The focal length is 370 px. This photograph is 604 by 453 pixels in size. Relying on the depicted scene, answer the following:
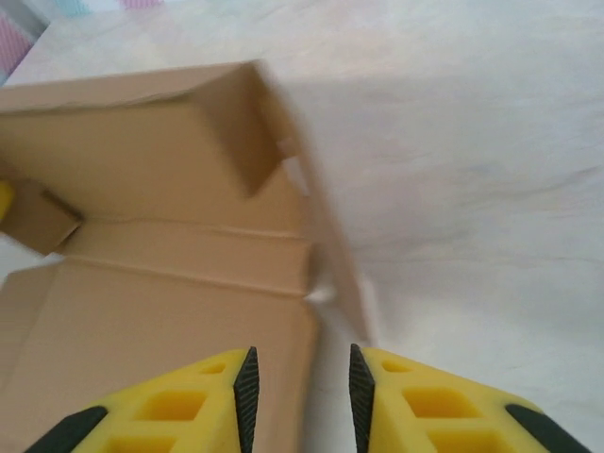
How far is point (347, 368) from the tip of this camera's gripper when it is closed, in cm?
17.7

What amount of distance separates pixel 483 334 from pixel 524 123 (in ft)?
0.554

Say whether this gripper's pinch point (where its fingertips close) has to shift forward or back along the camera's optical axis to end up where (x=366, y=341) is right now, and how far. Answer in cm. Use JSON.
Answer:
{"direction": "forward", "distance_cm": 16.5}

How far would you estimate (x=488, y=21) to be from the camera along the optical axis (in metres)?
0.342

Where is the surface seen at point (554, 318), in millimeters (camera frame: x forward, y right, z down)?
(226, 158, 56)

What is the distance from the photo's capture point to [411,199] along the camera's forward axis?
29.3cm

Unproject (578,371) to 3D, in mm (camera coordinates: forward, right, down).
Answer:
(211, 161, 83)

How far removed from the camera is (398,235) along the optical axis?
284mm

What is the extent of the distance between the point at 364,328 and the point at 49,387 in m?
0.278

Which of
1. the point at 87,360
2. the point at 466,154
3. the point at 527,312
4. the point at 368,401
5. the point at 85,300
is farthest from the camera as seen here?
the point at 85,300

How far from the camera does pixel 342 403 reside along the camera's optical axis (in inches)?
9.71

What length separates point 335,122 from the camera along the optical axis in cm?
35.4

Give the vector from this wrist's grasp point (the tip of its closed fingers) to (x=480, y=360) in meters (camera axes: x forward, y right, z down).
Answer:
(0.137, 0.113, 0.048)

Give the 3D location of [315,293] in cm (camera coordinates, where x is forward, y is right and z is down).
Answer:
(28.2, 1.4, 5.0)

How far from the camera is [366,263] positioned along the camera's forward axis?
0.284m

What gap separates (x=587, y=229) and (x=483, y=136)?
0.101 metres

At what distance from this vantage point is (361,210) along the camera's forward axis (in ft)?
0.998

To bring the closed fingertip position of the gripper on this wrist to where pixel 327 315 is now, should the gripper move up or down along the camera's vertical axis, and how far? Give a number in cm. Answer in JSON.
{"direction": "down", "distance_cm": 3.0}

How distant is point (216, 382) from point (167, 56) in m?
0.541

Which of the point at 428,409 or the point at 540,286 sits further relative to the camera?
the point at 540,286

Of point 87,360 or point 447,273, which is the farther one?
point 87,360

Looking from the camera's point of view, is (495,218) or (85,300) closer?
(495,218)

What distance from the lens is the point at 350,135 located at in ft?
1.118

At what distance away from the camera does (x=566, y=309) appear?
0.742ft

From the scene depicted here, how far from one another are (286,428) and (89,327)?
0.680ft

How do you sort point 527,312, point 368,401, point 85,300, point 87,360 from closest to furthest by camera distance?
point 368,401, point 527,312, point 87,360, point 85,300

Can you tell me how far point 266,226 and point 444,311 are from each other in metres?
0.149
